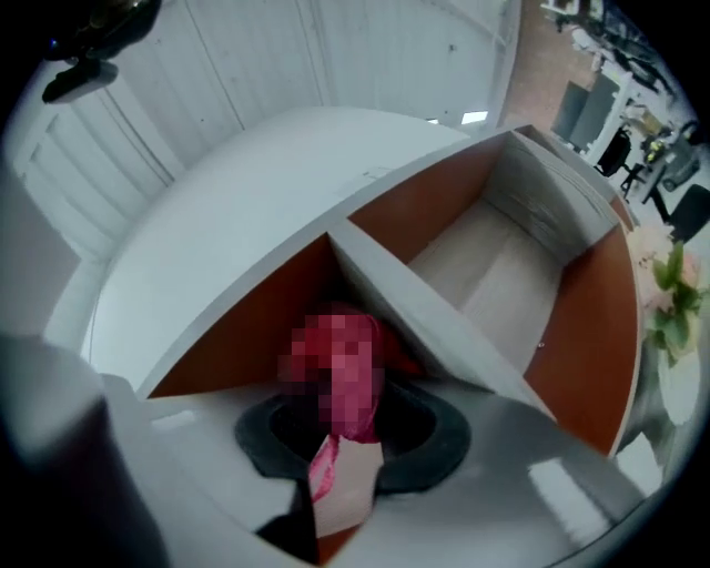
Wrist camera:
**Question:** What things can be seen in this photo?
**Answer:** There is a shelf unit with brown and pale compartments, a dark gripper, something red and pink that is partly pixelated, flowers, a white wall, and office furniture in the background.

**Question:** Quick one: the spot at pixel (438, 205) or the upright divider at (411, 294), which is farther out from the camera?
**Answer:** the spot at pixel (438, 205)

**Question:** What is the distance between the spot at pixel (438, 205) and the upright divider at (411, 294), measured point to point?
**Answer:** 131 millimetres

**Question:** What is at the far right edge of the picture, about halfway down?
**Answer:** Pale flowers with green leaves

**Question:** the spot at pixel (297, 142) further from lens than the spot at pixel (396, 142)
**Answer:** yes

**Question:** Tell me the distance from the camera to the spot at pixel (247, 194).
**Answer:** 356 millimetres

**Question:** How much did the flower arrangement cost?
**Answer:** The photo can't show what the flowers cost.

